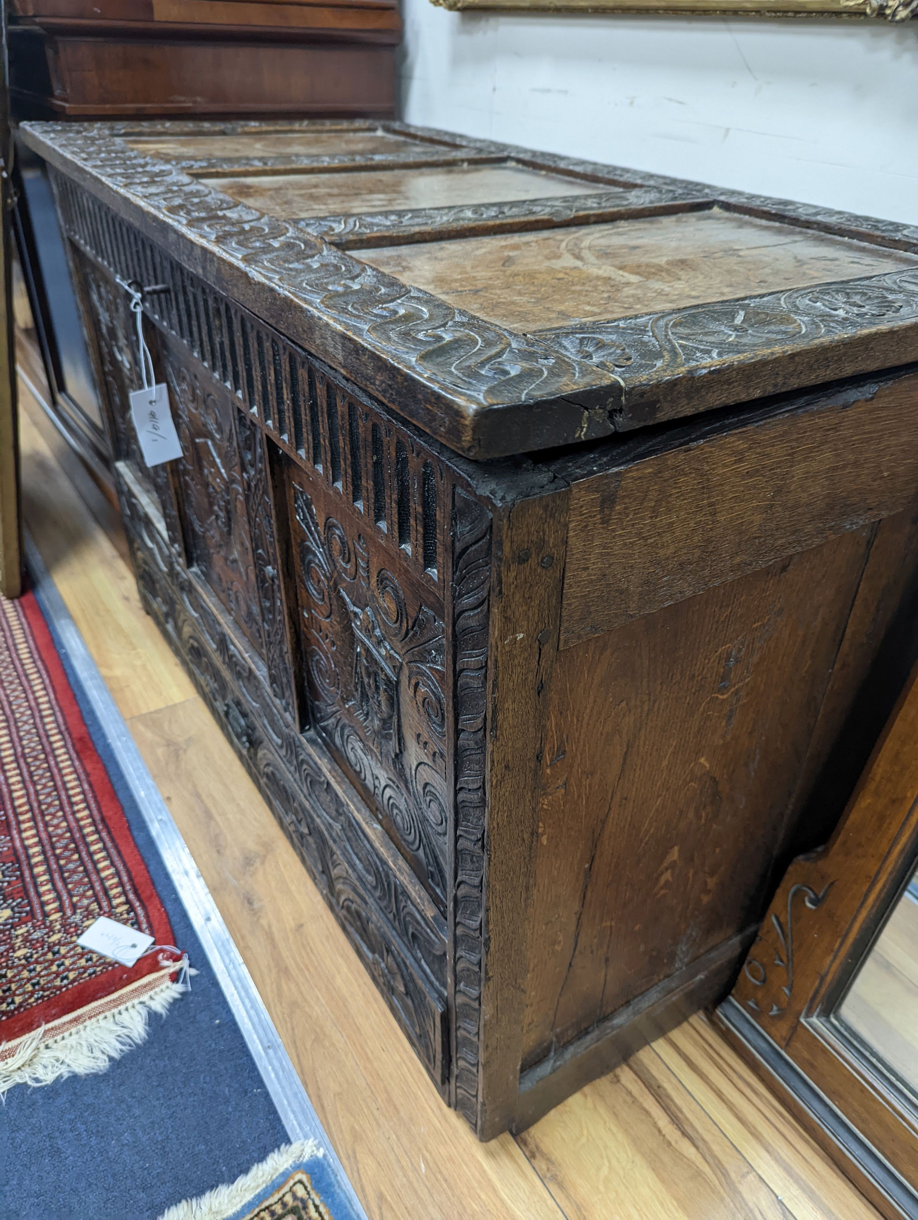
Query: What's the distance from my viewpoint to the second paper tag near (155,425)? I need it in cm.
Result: 113.8 centimetres
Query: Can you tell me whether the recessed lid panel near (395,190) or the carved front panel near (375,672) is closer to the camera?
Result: the carved front panel
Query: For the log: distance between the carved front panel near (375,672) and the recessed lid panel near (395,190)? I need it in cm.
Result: 48.7 centimetres
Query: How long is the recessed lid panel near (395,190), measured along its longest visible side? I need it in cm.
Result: 37.6 centimetres
